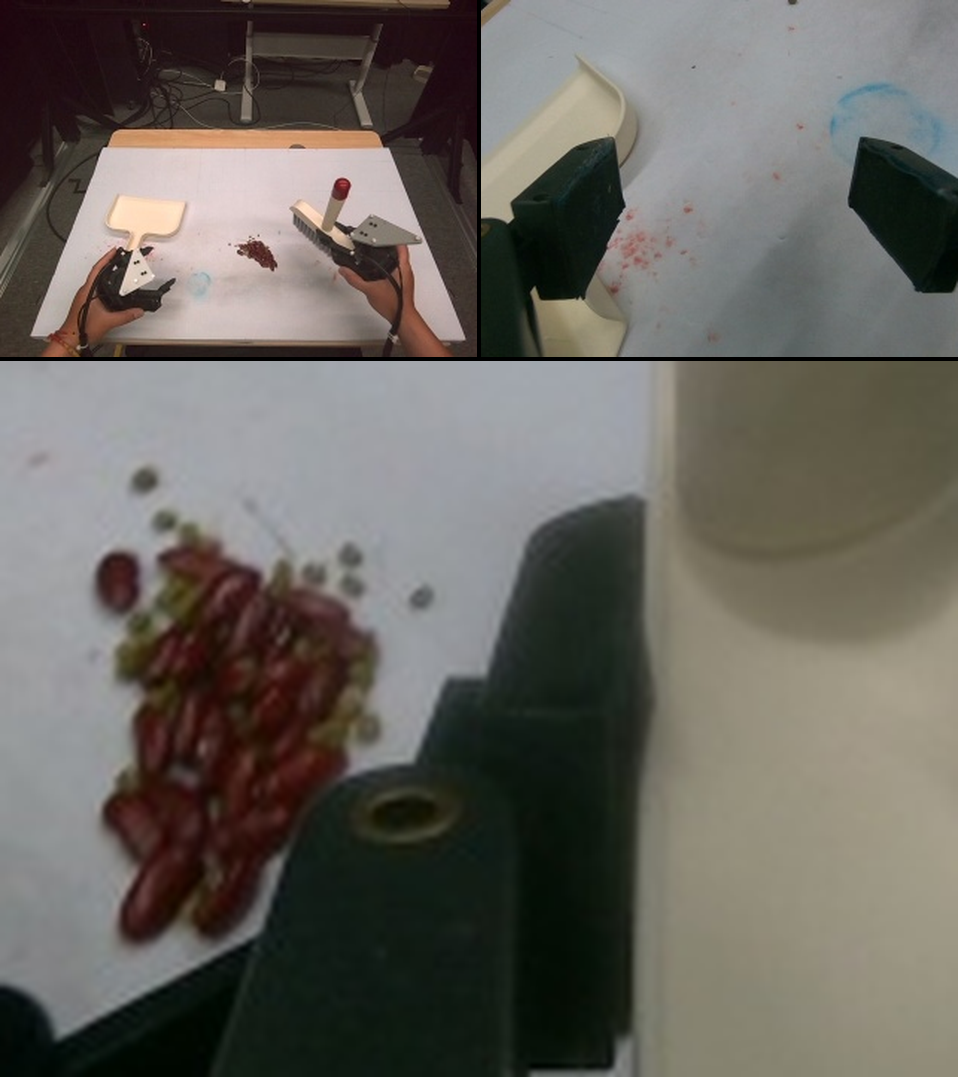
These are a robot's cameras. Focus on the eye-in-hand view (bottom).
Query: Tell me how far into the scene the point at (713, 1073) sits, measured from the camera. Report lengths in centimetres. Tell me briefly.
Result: It's roughly 7.4 cm from the lens.
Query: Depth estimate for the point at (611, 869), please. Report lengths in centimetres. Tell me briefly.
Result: Depth: 8.1 cm.
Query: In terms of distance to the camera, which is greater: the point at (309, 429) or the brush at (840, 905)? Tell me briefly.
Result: The point at (309, 429) lies farther out.
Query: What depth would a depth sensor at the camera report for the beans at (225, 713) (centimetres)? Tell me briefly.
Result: The beans at (225, 713) sits about 25.1 cm away.
